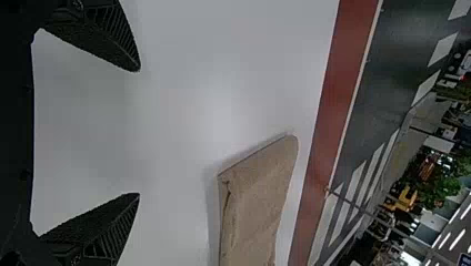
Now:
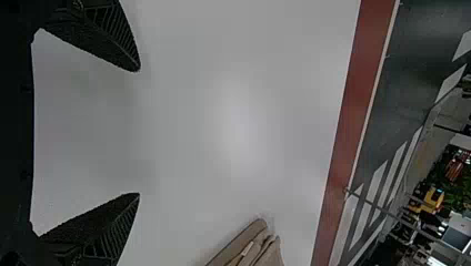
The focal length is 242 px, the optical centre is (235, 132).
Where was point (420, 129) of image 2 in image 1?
[397, 130]
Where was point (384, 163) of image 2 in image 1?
[363, 163]
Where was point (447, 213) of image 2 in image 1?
[419, 210]
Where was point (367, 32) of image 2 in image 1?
[349, 36]
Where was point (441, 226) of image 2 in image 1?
[414, 223]
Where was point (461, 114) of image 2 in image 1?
[434, 117]
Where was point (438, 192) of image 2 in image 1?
[411, 190]
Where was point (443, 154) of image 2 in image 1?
[417, 155]
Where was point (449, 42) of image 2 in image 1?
[426, 48]
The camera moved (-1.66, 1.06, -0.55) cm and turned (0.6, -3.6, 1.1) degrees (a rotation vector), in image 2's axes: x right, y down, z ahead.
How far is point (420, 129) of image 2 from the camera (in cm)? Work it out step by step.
Same point in image 1: (397, 130)
Lens distortion: small
With the camera's turn undone = (397, 130) rotated by (-0.6, 3.6, -1.1) degrees = (420, 129)
Shift in x = 420 - 420 = 0 px, too small to triangulate
Depth ≈ 522.9 cm
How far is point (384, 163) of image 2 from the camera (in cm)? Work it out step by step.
Same point in image 1: (363, 163)
Lens distortion: small
With the camera's turn undone = (363, 163) rotated by (-0.6, 3.6, -1.1) degrees = (384, 164)
Shift in y = 164 - 163 = 1 px, too small to triangulate
Depth ≈ 418.6 cm
